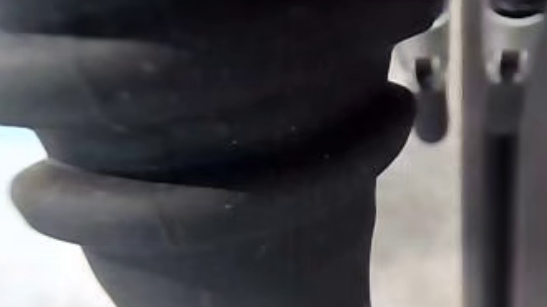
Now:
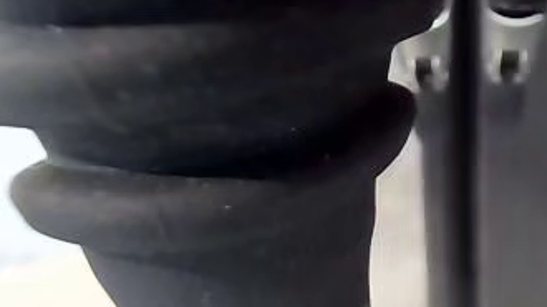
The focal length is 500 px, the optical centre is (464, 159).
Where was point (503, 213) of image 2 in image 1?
[537, 285]
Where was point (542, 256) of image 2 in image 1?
out of view
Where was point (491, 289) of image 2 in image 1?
out of view
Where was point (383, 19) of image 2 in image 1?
on the gripper
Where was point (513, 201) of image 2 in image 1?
out of view
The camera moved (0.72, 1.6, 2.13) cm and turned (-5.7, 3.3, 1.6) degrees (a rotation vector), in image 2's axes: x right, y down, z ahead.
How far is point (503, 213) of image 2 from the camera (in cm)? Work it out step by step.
In image 1: (537, 285)
Lens distortion: small
Without the rotation = (537, 285) rotated by (5.7, -3.3, -1.6) degrees = (509, 231)
Disparity in y = 231 − 213 = 18 px
Pixels from centre = 231 − 159 = 72 px
Depth = (focal length × move down − pixels from centre × move ahead) ÷ disparity = (500 × 1.6 − 72 × 2.13) ÷ 18 = (800 − 153.36) ÷ 18 = 646.64 ÷ 18 = 35.9 cm
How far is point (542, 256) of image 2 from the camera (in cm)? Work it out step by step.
In image 1: out of view, so can't triangulate
Depth by eye ≈ 39.3 cm
